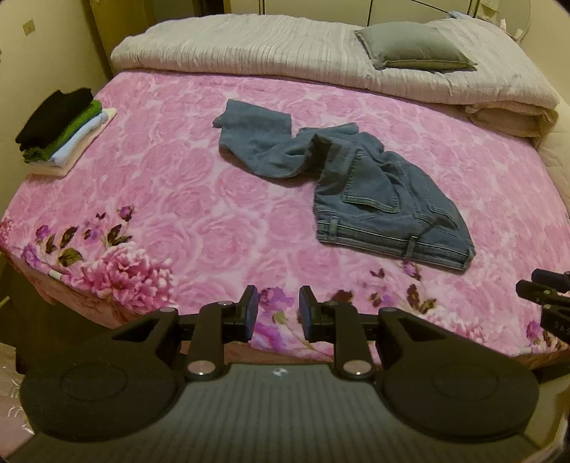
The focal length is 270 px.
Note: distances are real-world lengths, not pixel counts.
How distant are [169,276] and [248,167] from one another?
1.007 feet

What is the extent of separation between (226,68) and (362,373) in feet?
3.330

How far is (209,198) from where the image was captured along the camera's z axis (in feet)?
1.831

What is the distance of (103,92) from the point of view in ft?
2.694

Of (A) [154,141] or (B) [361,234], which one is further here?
(A) [154,141]

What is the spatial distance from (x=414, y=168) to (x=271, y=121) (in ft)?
1.264

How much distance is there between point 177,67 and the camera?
0.846m

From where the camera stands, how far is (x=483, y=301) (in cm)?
43.8

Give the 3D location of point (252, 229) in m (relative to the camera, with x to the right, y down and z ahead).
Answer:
(-0.061, -0.010, 0.520)

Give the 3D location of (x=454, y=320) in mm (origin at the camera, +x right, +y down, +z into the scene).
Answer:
(331, 165, 422)

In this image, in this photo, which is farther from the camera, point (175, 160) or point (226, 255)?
point (175, 160)

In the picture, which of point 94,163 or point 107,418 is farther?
point 94,163

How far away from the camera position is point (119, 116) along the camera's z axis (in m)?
0.736

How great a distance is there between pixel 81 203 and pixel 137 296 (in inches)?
12.97

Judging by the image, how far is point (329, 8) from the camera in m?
1.416

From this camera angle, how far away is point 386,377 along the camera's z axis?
0.188ft

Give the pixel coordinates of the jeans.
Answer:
(360, 192)

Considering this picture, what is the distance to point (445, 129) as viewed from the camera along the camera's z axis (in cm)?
72.3
